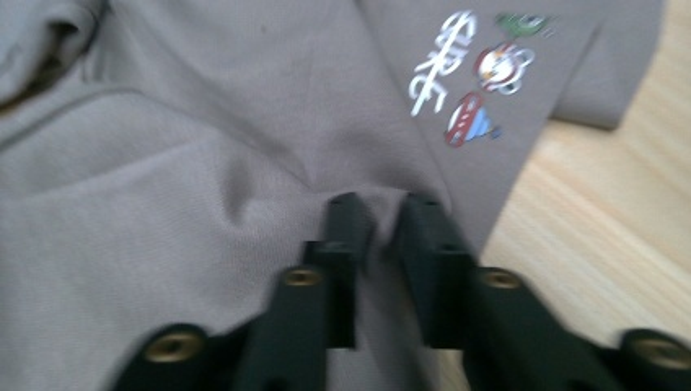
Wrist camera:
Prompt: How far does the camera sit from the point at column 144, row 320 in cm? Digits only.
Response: 10.6

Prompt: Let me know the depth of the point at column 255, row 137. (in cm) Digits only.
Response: 14.4

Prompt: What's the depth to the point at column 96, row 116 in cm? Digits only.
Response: 15.4

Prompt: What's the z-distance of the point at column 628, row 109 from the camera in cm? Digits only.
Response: 12.9

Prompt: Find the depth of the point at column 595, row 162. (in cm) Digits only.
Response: 12.7

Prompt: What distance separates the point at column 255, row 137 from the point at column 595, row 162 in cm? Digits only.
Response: 12.9

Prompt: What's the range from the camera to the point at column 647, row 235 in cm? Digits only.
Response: 11.6

